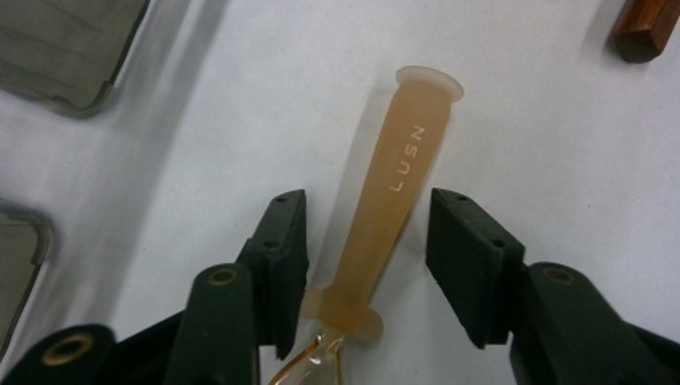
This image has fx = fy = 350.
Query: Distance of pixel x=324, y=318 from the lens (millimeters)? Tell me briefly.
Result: Depth: 100 millimetres.
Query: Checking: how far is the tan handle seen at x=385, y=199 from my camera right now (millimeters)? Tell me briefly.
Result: Roughly 102 millimetres from the viewpoint.
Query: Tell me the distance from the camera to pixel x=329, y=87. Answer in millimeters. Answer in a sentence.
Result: I'd say 115 millimetres.
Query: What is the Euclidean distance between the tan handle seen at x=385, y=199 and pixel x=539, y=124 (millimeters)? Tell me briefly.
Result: 62 millimetres or so.
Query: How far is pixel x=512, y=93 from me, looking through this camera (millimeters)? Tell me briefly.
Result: Roughly 118 millimetres.
